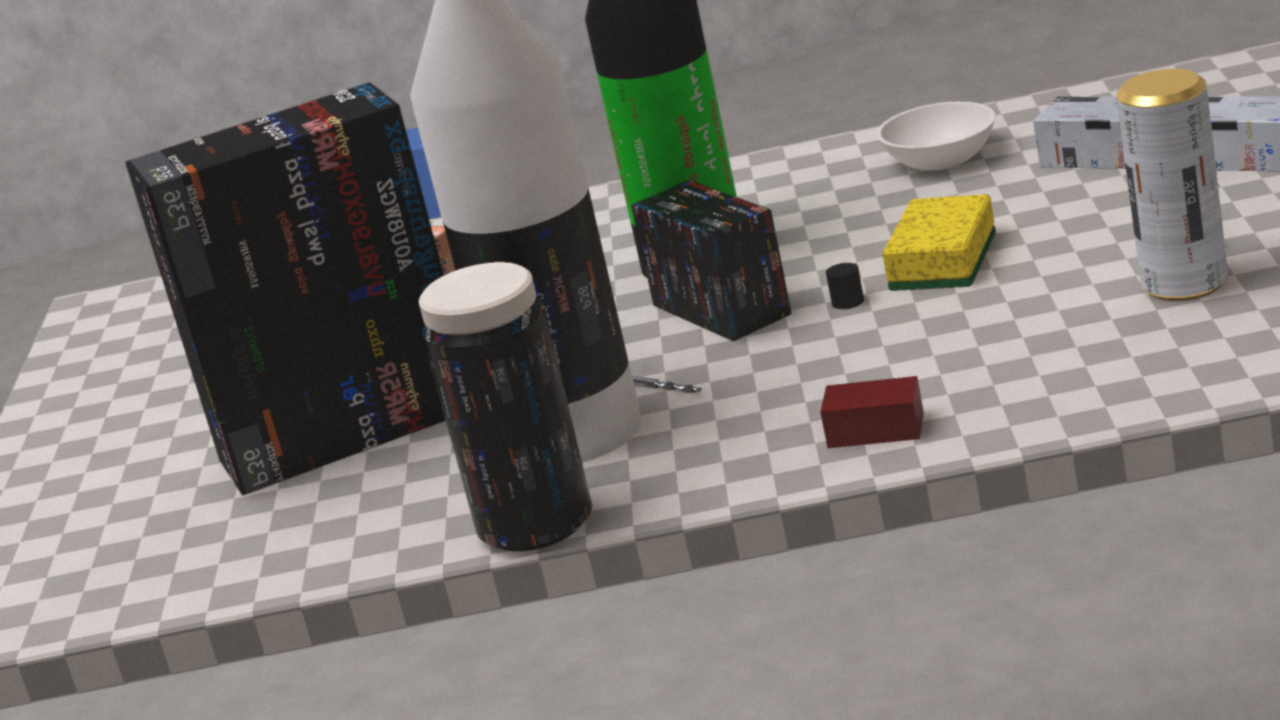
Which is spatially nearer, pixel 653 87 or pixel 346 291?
pixel 346 291

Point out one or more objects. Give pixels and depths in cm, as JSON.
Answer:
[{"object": "bowl", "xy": [937, 134], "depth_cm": 179.4}, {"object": "box", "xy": [298, 281], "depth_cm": 147.5}]

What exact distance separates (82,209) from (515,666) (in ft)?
5.892

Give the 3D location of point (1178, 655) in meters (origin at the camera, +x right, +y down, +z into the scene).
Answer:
(0.527, 0.289, 2.375)

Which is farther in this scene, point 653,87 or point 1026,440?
point 653,87

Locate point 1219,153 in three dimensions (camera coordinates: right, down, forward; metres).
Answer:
(0.392, -0.140, 1.643)

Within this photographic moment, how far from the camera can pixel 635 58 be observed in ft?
5.242

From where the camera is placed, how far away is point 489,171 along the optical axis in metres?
1.374

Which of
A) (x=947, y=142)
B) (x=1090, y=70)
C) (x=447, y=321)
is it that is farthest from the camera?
(x=1090, y=70)

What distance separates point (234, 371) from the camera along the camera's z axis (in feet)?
4.850

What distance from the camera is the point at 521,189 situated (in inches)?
54.32

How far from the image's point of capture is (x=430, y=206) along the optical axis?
342.6 centimetres

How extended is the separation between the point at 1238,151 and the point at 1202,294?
198 mm

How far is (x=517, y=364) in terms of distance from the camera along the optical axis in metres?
1.317

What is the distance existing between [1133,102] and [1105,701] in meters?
1.029

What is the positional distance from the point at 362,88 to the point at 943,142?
19.17 inches

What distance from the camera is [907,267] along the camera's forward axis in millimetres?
1570

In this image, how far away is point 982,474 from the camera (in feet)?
4.431
